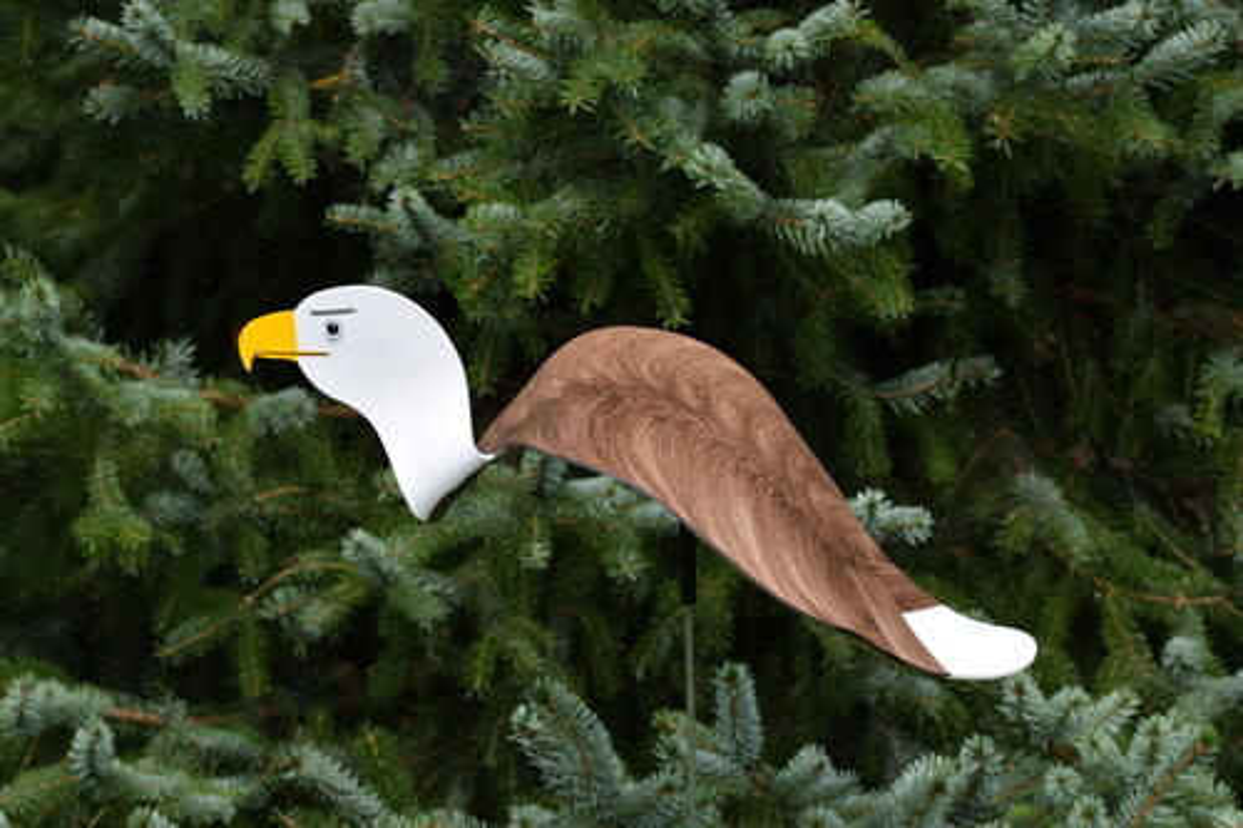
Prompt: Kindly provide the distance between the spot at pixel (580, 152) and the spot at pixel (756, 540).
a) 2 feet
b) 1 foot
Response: a) 2 feet

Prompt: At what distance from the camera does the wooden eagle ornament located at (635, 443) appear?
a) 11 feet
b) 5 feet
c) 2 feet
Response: b) 5 feet

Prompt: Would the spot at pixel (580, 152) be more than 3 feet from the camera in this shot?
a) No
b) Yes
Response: b) Yes

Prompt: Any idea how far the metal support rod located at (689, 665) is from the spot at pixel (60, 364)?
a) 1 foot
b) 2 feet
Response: b) 2 feet

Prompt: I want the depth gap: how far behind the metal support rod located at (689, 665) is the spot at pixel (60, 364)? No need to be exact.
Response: 1 foot.

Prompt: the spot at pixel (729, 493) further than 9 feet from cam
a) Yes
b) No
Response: b) No

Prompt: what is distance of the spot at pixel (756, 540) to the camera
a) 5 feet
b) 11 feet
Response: a) 5 feet

